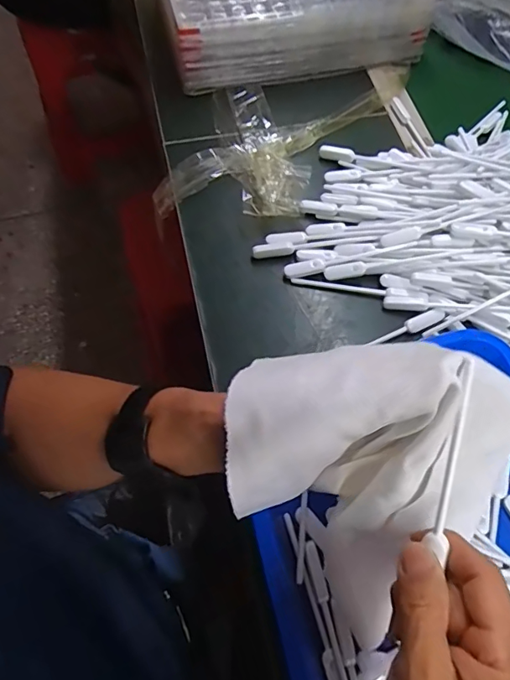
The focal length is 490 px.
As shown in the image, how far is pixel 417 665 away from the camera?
0.771 feet

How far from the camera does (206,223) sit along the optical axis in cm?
55.7

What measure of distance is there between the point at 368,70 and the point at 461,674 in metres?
0.711

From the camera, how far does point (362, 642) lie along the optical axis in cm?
36.0

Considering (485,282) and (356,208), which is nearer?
(485,282)

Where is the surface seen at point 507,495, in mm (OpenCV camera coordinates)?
(221, 136, 410)

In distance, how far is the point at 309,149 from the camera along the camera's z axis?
606 millimetres

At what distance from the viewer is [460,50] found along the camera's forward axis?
2.317ft

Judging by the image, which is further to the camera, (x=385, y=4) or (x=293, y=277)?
(x=385, y=4)

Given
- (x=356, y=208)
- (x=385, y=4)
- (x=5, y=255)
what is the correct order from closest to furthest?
(x=356, y=208)
(x=385, y=4)
(x=5, y=255)

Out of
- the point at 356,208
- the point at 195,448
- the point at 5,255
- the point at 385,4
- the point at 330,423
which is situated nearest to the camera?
the point at 330,423

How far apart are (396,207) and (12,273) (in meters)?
1.096

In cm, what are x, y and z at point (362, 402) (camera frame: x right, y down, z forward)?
(5.6, 3.2, 24.7)

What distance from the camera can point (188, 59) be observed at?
600 millimetres

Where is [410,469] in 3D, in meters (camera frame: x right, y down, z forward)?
(0.089, 0.073, 0.271)

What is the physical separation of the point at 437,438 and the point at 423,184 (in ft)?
1.253

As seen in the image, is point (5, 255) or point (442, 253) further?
point (5, 255)

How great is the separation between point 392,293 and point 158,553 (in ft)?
1.194

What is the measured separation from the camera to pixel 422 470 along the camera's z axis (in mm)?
271

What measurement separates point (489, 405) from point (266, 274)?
0.307 metres

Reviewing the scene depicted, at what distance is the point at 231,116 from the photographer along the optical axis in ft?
2.072

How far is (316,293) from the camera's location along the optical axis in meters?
0.512

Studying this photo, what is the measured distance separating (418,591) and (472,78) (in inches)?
27.83
